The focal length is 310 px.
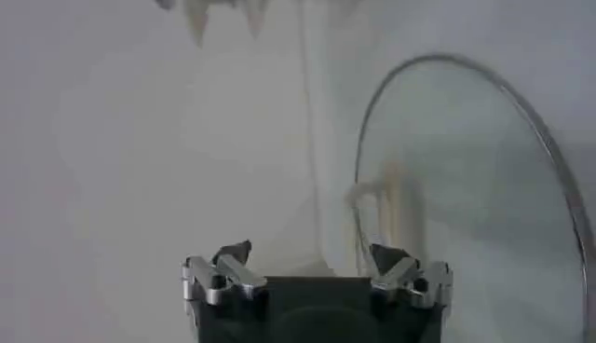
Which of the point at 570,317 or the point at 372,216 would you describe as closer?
the point at 570,317

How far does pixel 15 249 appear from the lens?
595 millimetres

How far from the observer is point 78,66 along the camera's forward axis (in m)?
0.570

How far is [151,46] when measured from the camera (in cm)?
58.6

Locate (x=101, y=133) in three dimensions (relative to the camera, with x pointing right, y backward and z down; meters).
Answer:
(-0.382, -0.592, -0.081)

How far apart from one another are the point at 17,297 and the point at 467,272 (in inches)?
31.44

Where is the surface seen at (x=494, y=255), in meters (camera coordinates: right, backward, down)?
(0.142, -0.222, 0.058)

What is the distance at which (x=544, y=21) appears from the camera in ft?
0.561

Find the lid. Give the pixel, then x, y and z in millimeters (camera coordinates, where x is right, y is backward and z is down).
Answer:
(466, 186), at (132, -241, 9)

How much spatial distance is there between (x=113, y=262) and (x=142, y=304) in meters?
0.108

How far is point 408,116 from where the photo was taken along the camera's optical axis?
0.307 m

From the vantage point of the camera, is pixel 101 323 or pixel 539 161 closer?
pixel 539 161

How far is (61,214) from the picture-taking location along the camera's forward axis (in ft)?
1.968

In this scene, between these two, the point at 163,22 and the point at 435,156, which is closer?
the point at 435,156

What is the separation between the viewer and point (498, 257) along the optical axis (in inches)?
8.56

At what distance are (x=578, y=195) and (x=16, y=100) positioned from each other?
79.1 centimetres

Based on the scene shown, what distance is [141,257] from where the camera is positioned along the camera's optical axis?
634 millimetres

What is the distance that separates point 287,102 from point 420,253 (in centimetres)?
42.5
